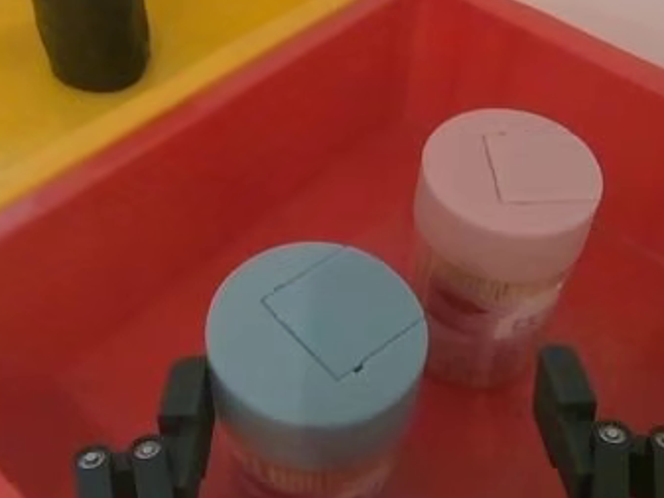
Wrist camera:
the pink-capped jar near (507, 237) to the blue-capped jar near (312, 363) dist	0.06 meters.
the blue-capped jar near (312, 363) grip opening	0.05 meters.
depth order the blue-capped jar near (312, 363) vs the pink-capped jar near (507, 237) - farther	The pink-capped jar.
